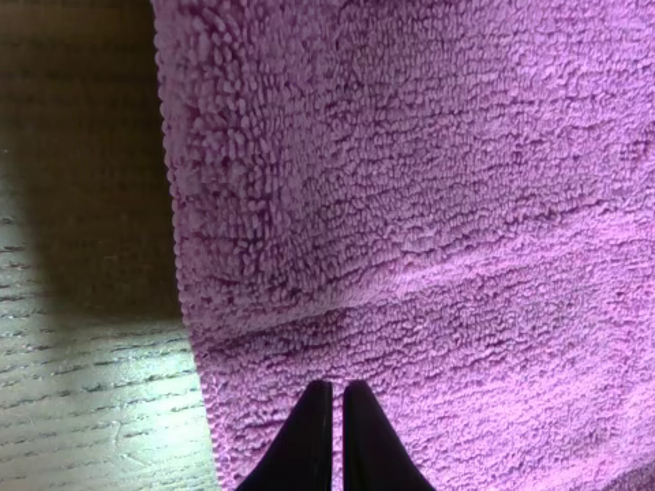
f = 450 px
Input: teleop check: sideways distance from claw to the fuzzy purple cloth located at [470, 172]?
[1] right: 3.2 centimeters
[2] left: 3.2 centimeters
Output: [1]
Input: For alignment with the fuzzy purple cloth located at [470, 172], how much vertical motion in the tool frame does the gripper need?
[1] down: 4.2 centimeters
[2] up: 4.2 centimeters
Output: [2]
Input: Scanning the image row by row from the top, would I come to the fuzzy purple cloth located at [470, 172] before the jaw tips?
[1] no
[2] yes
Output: [2]
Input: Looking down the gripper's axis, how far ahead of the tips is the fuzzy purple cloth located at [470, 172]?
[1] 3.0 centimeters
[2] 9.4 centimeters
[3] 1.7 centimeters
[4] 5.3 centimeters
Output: [1]
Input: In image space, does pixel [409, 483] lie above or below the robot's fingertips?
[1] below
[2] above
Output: [1]
